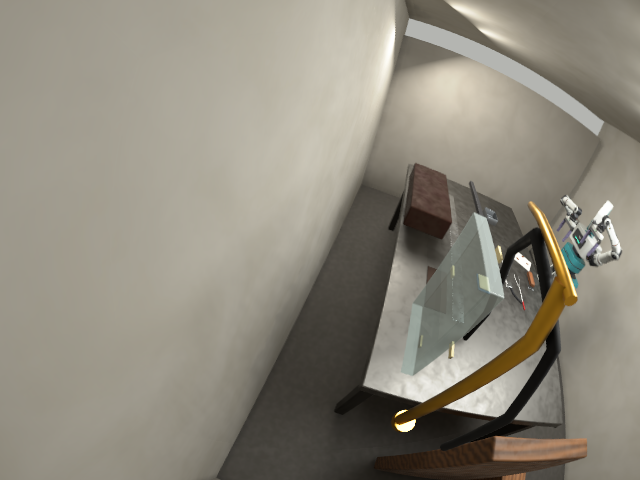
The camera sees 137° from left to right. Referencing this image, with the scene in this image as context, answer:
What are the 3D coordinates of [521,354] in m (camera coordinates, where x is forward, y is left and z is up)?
(0.363, -0.372, -0.211)

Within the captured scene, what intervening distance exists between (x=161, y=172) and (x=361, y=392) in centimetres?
120.7

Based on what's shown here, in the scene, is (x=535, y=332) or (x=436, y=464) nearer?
(x=535, y=332)

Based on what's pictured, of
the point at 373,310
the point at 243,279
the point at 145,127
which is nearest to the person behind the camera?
the point at 145,127

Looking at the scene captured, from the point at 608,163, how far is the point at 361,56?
11.196 ft

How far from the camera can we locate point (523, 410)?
2.792ft

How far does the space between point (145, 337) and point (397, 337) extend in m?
1.043

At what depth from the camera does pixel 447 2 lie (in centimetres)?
110.8

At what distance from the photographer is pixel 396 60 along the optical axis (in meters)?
2.401

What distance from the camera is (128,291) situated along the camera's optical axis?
0.862ft

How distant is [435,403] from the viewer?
599 millimetres

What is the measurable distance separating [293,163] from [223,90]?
1.282 feet

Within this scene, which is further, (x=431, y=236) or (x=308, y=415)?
(x=431, y=236)

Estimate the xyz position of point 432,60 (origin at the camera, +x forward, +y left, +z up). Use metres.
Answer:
(2.287, -1.232, 1.966)

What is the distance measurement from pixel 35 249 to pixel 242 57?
33.9 centimetres

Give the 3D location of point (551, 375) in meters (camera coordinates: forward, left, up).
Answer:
(0.990, -1.341, -0.785)

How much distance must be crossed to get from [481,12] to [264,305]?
6.711 ft

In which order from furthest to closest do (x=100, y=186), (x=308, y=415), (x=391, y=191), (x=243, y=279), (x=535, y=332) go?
(x=391, y=191), (x=308, y=415), (x=243, y=279), (x=535, y=332), (x=100, y=186)

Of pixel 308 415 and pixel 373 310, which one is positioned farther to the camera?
pixel 373 310

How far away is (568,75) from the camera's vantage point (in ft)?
3.981

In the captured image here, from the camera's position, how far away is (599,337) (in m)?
1.447

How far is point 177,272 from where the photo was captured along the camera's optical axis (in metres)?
0.359

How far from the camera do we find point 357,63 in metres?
0.910
